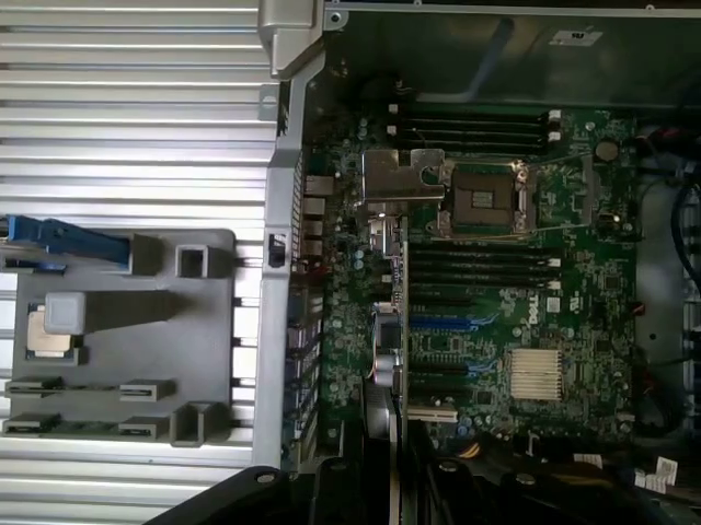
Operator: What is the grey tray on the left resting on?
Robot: a ridged metallic surface
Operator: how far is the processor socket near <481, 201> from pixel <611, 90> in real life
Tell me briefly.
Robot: Roughly 14.4 cm.
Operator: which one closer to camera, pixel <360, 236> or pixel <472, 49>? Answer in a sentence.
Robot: Pixel <472, 49> is nearer.
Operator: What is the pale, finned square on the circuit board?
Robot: a heat sink
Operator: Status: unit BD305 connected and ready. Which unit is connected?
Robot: BD305
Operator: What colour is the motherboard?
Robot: green
